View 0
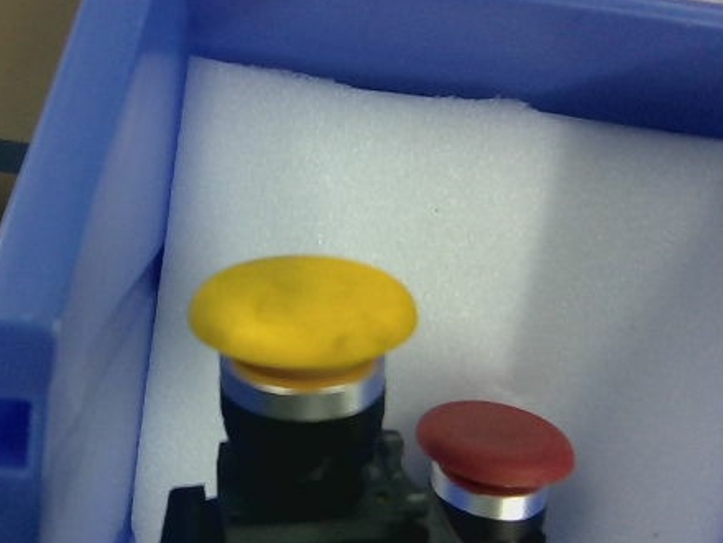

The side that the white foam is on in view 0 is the right.
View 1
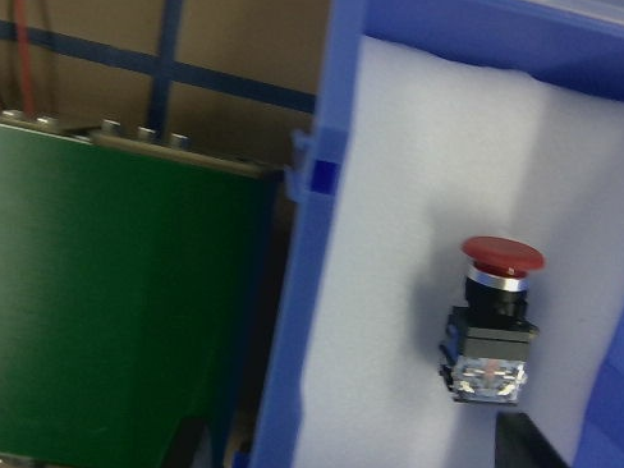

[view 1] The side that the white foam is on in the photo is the right.
